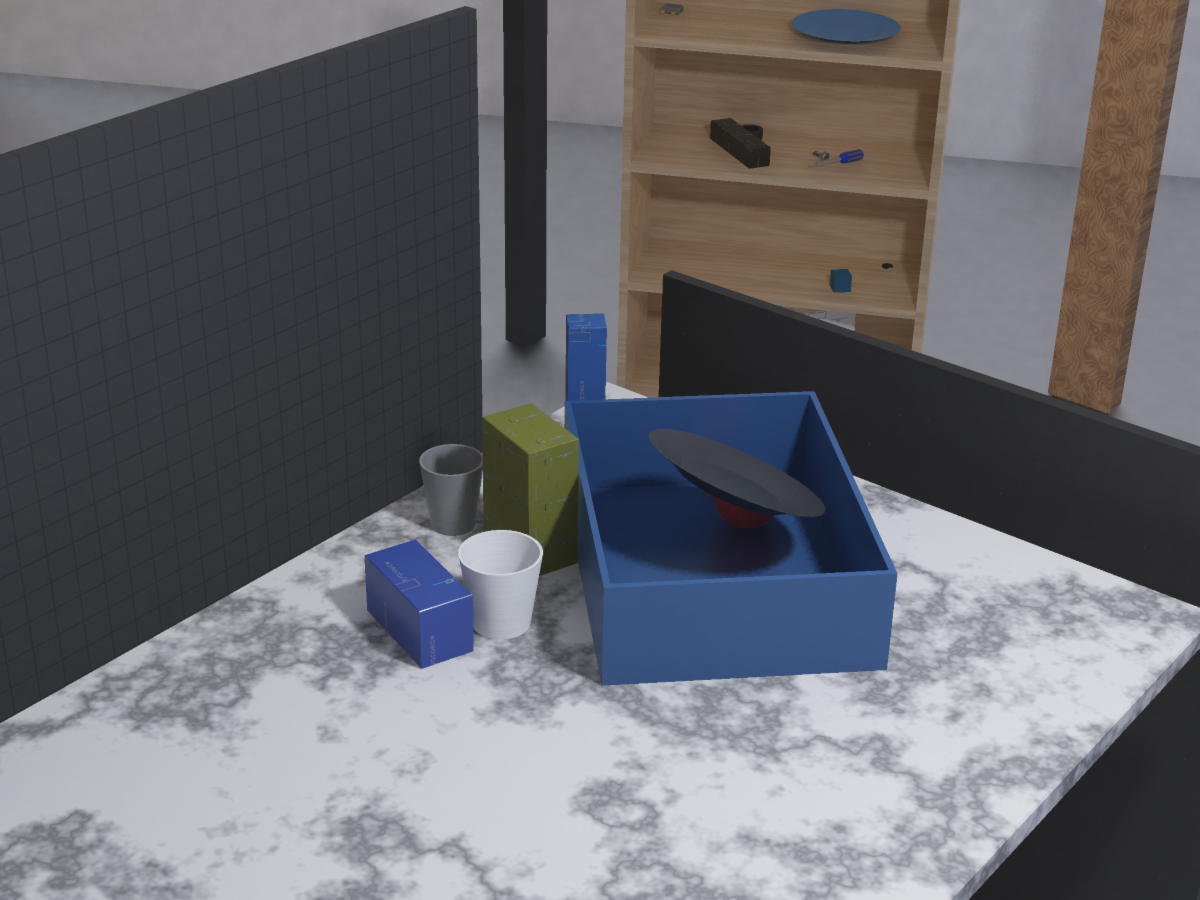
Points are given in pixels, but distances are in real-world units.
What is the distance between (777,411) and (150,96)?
3.90m

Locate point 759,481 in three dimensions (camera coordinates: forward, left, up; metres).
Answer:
(2.177, -0.181, -0.036)

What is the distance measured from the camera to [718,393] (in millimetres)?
2623

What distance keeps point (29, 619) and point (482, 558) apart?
0.55 m

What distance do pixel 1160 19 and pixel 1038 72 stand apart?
1.59m

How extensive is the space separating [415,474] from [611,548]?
56.7cm

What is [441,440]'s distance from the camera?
8.878 feet

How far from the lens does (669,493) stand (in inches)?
90.64

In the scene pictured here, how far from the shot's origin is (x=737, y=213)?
4081 mm

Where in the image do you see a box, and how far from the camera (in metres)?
[419, 603], 1.964 metres

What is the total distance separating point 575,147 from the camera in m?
5.40

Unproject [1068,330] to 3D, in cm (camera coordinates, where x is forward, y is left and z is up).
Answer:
(403.8, -98.8, 25.2)

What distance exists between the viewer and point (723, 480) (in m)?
2.12

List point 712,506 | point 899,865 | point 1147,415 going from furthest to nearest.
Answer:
point 1147,415, point 712,506, point 899,865

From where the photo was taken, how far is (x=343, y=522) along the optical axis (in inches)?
102.08

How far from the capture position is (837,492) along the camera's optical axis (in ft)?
7.08

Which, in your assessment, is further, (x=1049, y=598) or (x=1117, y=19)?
(x=1117, y=19)

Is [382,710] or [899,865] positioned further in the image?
[382,710]
